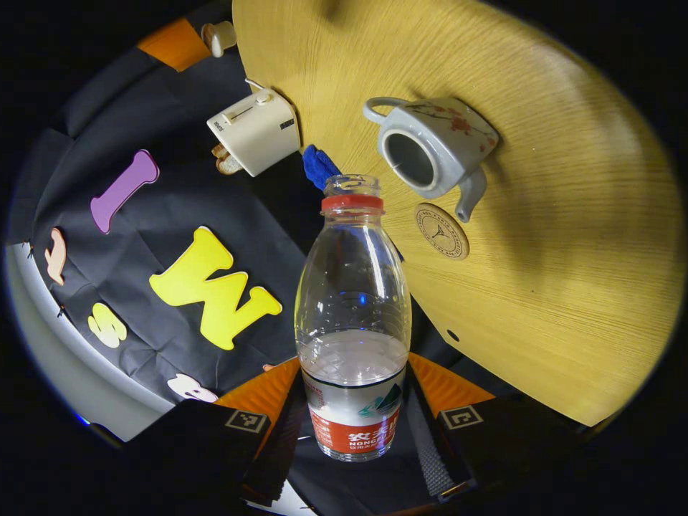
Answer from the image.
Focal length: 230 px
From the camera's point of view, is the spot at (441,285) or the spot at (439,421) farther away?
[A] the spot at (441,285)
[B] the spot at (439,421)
[A] the spot at (441,285)

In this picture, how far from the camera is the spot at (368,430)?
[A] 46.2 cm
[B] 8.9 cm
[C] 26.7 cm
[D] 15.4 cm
[B] 8.9 cm

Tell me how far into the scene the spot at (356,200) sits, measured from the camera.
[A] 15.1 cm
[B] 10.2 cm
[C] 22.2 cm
[B] 10.2 cm

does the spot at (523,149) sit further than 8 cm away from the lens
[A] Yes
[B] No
[A] Yes

